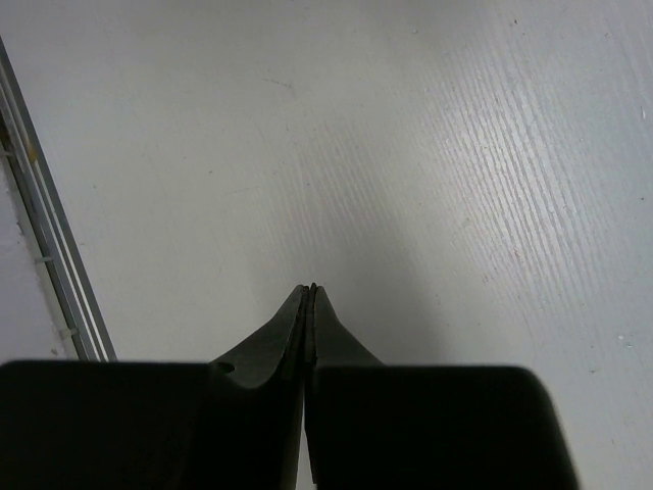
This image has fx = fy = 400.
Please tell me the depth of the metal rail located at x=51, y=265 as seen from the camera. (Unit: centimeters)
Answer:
Relative to the camera, the metal rail located at x=51, y=265 sits at a depth of 32.4 cm.
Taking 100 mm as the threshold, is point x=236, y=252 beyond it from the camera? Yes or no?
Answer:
yes
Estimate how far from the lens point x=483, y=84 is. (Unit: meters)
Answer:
The camera sees point x=483, y=84 at a depth of 0.226 m.
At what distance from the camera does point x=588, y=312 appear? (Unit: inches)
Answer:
From the lens, point x=588, y=312 is about 8.7 in away.
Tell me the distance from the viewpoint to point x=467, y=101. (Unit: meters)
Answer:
Point x=467, y=101 appears at a camera distance of 0.229 m.
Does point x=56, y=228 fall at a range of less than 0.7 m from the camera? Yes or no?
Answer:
yes
